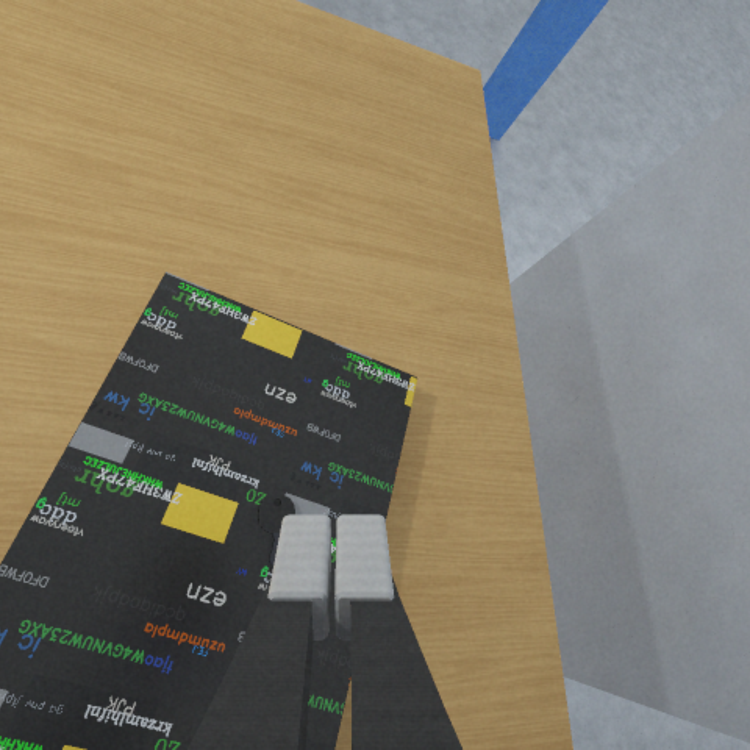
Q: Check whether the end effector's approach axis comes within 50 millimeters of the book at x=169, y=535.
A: No
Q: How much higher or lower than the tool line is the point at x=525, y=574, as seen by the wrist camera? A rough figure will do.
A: Down by 171 millimeters
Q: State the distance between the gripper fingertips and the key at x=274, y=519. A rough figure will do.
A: 160 millimeters
